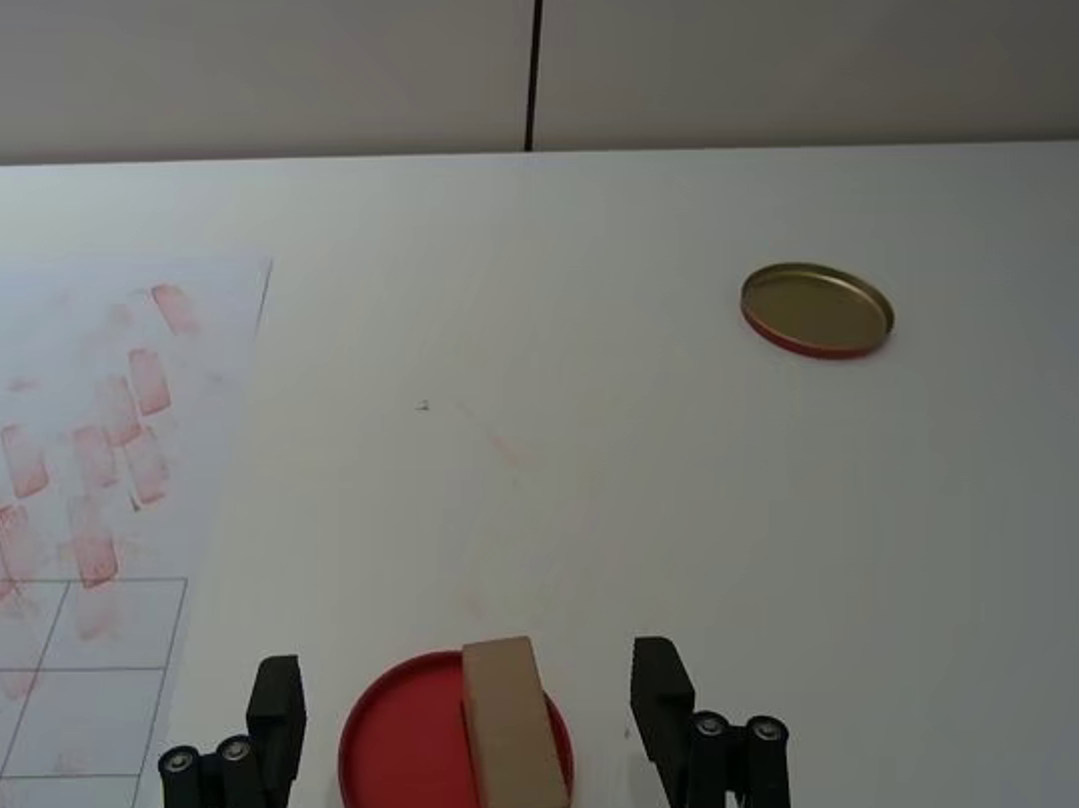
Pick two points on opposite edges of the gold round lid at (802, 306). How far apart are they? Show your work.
Real size: about 6.5 cm
Opposite edges: (744, 287), (890, 335)
Size in the image = sqrt((890 - 744)^2 + (335 - 287)^2) = 154 px
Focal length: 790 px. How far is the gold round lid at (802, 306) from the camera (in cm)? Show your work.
Distance from the camera = focal length * real size / size in the image = 790 * 6.5 / 154 = 33.3 cm
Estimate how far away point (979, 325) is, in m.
0.348
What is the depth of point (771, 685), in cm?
24.1
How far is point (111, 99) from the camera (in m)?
0.419
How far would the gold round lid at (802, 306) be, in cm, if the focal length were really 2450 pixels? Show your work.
Distance from the camera = focal length * real size / size in the image = 2450 * 6.5 / 154 = 103.4 cm
